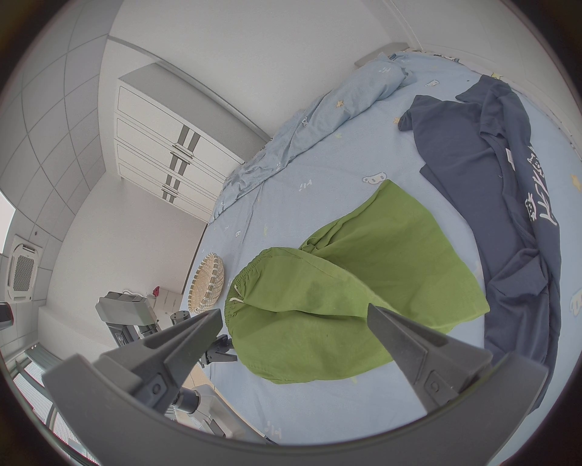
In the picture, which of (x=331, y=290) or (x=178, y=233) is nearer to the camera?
(x=331, y=290)

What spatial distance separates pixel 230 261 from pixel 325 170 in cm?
50.9

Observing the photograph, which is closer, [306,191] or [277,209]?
[306,191]

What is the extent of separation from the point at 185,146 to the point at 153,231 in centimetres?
248.6

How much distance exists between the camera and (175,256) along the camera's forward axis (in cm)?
289.1

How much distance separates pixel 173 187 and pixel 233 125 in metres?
1.152

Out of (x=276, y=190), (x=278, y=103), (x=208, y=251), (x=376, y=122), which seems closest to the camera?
(x=376, y=122)

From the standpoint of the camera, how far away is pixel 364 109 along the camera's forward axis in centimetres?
43.0

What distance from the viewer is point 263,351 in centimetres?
25.8

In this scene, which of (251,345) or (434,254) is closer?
(434,254)

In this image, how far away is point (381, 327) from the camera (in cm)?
7.0

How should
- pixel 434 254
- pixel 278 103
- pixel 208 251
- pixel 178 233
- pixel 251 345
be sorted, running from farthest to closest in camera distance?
pixel 178 233
pixel 278 103
pixel 208 251
pixel 251 345
pixel 434 254

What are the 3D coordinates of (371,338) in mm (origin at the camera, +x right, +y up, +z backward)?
(114, -146, -179)

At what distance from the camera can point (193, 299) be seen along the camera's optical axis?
2.063ft

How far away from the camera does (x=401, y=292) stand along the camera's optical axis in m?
0.174

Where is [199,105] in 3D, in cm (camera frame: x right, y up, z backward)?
(-85.1, 120.3, -109.2)

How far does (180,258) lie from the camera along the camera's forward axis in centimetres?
297.6

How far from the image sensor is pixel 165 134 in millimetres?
1071

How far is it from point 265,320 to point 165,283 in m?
3.523

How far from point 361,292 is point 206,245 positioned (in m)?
1.163

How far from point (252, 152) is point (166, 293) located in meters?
3.001

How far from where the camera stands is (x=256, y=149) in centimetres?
149.4

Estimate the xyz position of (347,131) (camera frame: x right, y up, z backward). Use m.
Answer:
(0.195, 0.345, -0.455)
